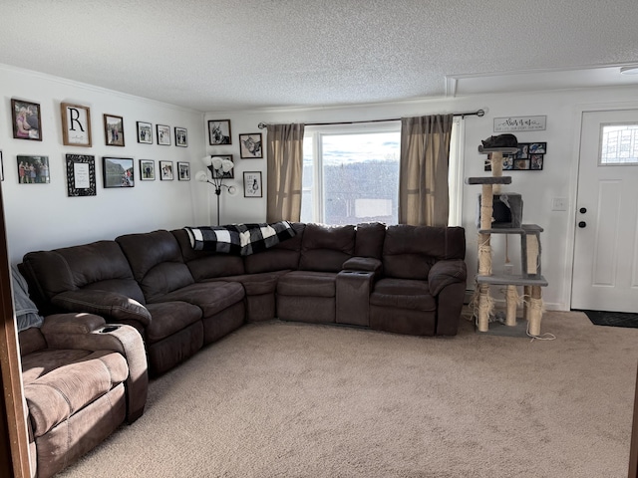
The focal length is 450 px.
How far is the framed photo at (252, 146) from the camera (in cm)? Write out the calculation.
Opposite edges: (250, 133), (250, 159)
True size ≈ 31.3 cm
Size in the image = 159 − 133 = 26 px
Distance from the camera = focal length × true size ÷ size in the image = 450 × 31.3 ÷ 26 = 541.7 cm
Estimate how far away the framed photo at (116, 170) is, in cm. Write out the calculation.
Opposite edges: (102, 172), (134, 172)
True size ≈ 29.2 cm
Size in the image = 134 − 102 = 32 px
Distance from the camera = focal length × true size ÷ size in the image = 450 × 29.2 ÷ 32 = 410.6 cm
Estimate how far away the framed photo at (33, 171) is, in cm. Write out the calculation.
Opposite edges: (17, 169), (49, 169)
True size ≈ 24.2 cm
Size in the image = 49 − 17 = 32 px
Distance from the camera = focal length × true size ÷ size in the image = 450 × 24.2 ÷ 32 = 340.3 cm
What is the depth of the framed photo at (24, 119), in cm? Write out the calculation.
Opposite edges: (26, 100), (26, 140)
True size ≈ 28.9 cm
Size in the image = 140 − 100 = 40 px
Distance from the camera = focal length × true size ÷ size in the image = 450 × 28.9 ÷ 40 = 325.1 cm
